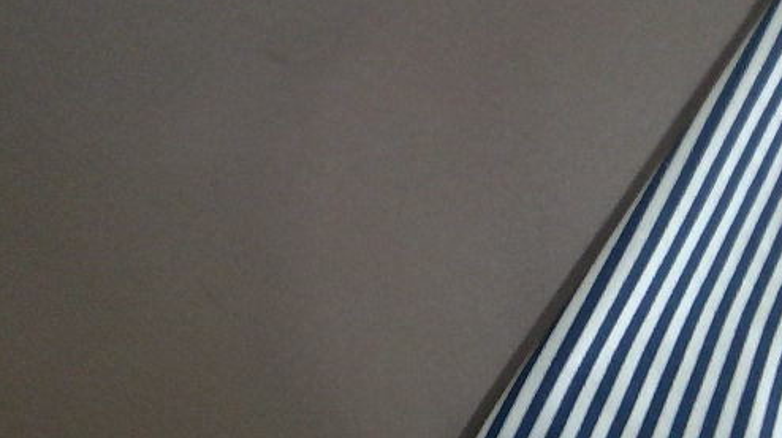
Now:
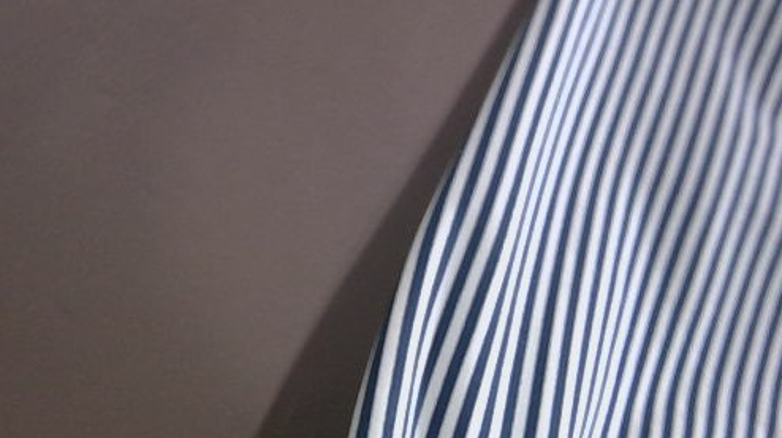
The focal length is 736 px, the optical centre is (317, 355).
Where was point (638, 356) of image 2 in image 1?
out of view
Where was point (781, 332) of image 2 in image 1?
out of view
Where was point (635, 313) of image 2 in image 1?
out of view
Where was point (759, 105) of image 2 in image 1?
out of view
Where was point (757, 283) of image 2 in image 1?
out of view
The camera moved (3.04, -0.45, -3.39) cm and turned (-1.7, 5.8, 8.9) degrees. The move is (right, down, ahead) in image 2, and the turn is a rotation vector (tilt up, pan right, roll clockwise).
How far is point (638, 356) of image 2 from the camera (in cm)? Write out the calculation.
In image 1: out of view, so can't triangulate
Depth ≈ 23.0 cm
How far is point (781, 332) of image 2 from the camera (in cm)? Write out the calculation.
In image 1: out of view, so can't triangulate
Depth ≈ 23.6 cm
